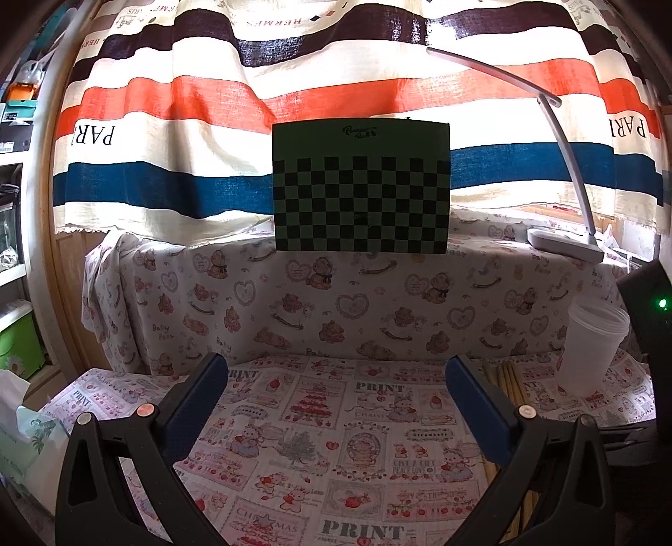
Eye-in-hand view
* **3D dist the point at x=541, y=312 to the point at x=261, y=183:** 41 cm
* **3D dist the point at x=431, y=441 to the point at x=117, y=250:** 49 cm
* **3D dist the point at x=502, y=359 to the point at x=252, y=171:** 41 cm
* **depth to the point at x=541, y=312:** 26 cm
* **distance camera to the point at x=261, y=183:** 31 cm
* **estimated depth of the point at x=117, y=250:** 30 cm
